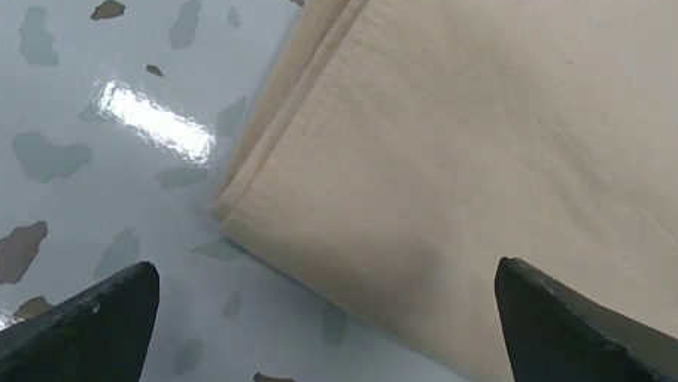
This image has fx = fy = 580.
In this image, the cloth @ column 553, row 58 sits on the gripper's right.
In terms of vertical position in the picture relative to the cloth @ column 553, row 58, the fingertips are further down.
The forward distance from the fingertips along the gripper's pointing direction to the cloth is 8 cm.
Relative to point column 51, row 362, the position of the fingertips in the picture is higher.
